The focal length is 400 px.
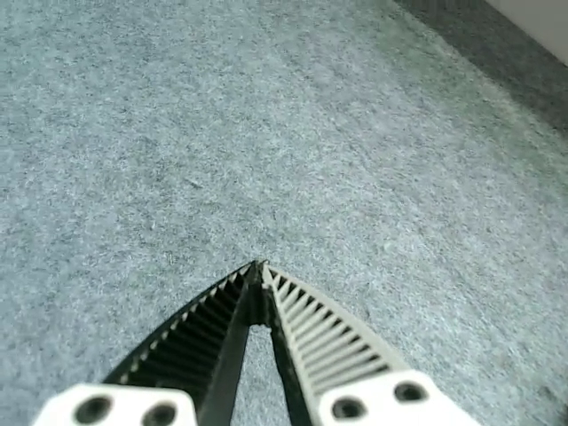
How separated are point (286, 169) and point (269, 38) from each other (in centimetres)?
14.9

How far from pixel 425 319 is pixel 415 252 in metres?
0.043

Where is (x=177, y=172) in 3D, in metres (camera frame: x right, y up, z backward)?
(-0.065, 0.025, -0.246)

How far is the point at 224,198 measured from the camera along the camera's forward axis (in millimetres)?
242

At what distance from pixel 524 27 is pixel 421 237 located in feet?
1.018

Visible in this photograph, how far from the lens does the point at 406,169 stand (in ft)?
0.945

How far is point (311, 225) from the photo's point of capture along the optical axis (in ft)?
0.798

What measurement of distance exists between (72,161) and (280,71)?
0.566 ft

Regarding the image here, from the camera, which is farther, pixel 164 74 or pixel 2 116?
pixel 164 74

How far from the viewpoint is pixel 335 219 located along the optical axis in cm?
24.9

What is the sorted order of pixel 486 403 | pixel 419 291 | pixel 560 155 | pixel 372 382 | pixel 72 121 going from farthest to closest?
1. pixel 560 155
2. pixel 72 121
3. pixel 419 291
4. pixel 486 403
5. pixel 372 382

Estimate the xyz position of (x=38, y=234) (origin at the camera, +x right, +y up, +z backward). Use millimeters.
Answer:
(-126, -11, -206)

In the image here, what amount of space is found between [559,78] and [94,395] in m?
0.491

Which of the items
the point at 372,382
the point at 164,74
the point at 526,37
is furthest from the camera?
the point at 526,37

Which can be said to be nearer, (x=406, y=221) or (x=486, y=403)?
(x=486, y=403)

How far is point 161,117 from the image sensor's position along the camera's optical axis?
27.0 centimetres

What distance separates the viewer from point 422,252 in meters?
0.247

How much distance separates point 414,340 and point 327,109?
17.9 centimetres

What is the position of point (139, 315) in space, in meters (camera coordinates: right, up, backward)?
(-0.069, -0.049, -0.193)

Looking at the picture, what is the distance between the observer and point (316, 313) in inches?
4.09

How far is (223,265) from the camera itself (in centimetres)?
21.6

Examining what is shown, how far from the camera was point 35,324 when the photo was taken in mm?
182

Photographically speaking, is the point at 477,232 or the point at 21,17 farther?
the point at 21,17
